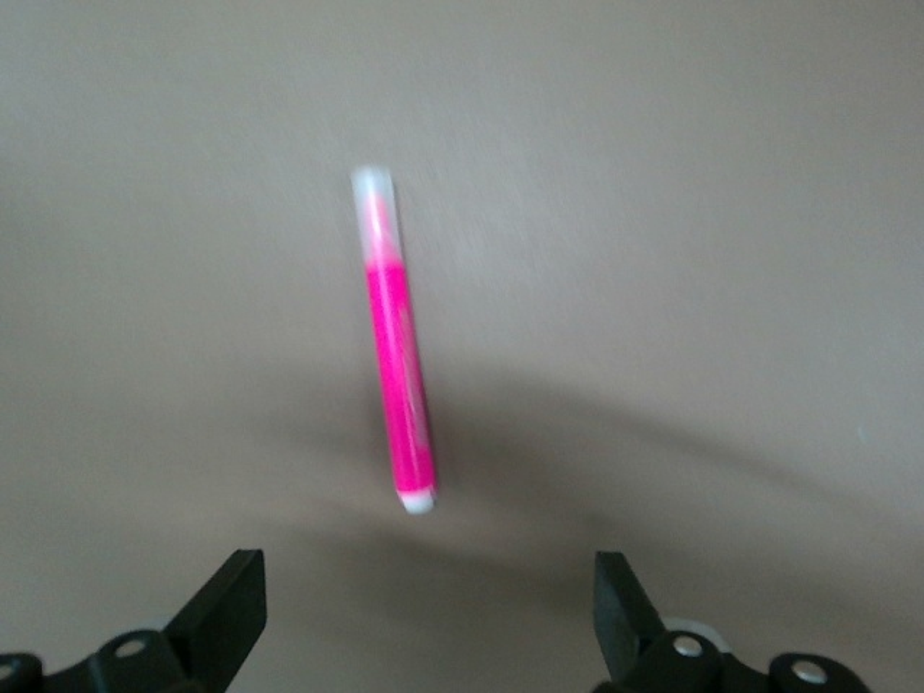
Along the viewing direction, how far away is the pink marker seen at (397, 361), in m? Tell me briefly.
The camera sees the pink marker seen at (397, 361) at a depth of 0.214 m.
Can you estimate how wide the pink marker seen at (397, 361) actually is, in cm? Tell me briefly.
The pink marker seen at (397, 361) measures 1.6 cm across.
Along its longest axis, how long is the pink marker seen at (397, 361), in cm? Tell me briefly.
Tip to tip, the pink marker seen at (397, 361) measures about 13.5 cm.
